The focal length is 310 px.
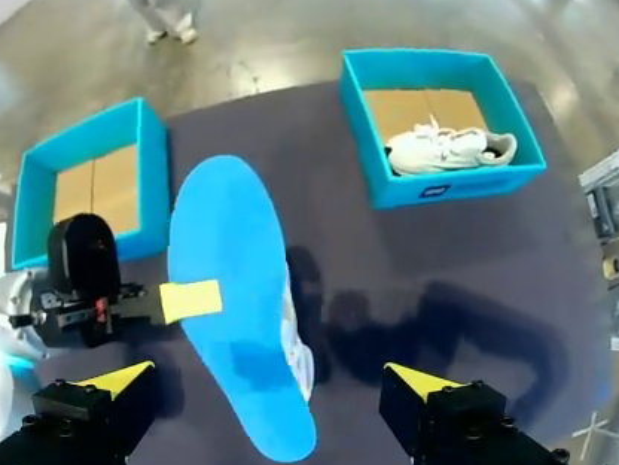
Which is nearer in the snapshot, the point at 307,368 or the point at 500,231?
the point at 307,368

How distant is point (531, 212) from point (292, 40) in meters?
1.727

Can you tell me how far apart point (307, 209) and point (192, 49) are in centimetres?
179.5

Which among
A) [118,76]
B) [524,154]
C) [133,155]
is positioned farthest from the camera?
[118,76]

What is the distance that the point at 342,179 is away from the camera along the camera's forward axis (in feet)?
2.077

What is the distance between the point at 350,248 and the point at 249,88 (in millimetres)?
1400

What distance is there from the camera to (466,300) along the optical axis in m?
0.571

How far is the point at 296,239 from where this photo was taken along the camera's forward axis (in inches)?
23.71

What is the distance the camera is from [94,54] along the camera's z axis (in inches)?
71.17

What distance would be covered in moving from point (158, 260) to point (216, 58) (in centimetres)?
162.9

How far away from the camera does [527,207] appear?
2.039ft

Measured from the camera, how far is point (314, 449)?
499 mm

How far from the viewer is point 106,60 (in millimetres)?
1774

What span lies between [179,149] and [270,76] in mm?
1229

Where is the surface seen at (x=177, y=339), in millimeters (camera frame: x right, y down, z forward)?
(-257, 209, 553)

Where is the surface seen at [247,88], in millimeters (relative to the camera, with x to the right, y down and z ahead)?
(-330, -826, 1633)

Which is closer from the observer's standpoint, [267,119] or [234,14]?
[267,119]

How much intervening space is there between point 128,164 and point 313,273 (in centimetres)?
50.0

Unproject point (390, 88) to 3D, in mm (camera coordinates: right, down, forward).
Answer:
(203, -346, 686)

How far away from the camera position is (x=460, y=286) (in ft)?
1.897

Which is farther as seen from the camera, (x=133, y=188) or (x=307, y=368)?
(x=133, y=188)

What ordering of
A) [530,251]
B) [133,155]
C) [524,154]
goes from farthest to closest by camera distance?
1. [133,155]
2. [530,251]
3. [524,154]

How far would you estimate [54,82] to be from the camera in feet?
5.786
